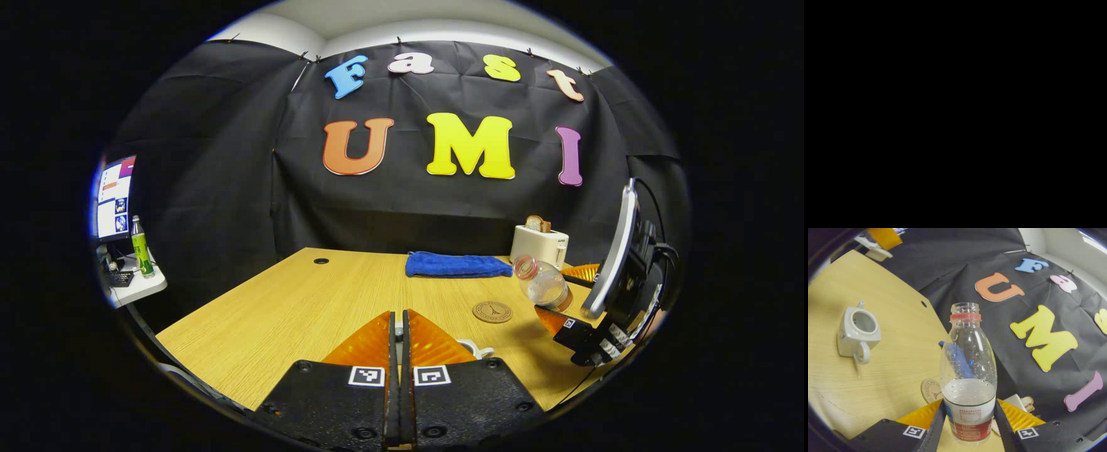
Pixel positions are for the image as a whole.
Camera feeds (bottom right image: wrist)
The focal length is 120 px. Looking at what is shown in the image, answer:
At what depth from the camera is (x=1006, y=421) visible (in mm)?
74

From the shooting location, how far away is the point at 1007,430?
0.204ft

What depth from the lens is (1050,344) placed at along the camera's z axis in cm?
50.3

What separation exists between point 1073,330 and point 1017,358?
44.0cm

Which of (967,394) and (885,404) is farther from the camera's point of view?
(885,404)

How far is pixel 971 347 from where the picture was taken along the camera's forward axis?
0.336 ft

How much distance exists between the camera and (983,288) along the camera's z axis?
0.751 meters

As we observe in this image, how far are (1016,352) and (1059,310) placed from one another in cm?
45.3

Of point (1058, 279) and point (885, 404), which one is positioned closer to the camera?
point (885, 404)

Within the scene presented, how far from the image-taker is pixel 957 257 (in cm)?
81.2

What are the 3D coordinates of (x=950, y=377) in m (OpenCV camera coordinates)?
(-0.007, 0.037, 0.101)

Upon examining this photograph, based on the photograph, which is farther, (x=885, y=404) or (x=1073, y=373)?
(x=1073, y=373)

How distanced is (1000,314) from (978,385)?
63.8 cm

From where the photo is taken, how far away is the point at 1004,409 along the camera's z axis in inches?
3.81

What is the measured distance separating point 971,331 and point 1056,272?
4.063 ft

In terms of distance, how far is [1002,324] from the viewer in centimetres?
62.9

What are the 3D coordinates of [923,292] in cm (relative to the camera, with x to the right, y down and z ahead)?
(-30.4, -47.0, 96.0)

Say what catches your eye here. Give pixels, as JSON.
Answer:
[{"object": "wooden table", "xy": [823, 367]}, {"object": "water bottle", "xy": [968, 375]}, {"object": "open white teapot", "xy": [857, 331]}, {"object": "teapot lid", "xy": [879, 253]}]
